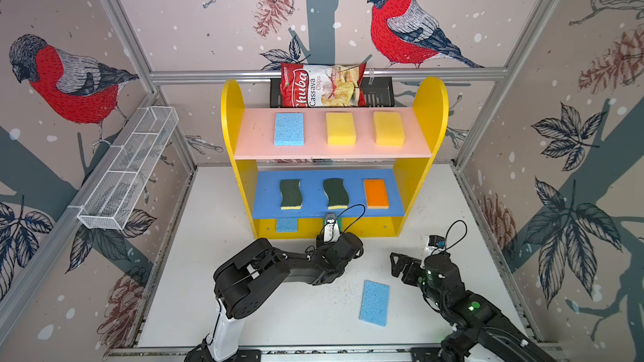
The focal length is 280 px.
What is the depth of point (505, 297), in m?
0.871
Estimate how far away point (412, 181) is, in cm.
76.8
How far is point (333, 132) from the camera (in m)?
0.702
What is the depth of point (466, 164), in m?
1.240
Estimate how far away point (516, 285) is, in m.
0.935
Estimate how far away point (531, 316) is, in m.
0.873
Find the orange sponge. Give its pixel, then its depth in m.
(376, 191), 0.933 m
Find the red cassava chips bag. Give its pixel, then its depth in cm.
(302, 85), 88.9 cm
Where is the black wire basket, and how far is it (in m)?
(378, 88), 0.956 m
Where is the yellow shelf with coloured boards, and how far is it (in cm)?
(292, 168), 126.1 cm
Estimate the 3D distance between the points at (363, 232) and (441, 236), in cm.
31.7
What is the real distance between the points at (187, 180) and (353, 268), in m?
0.817
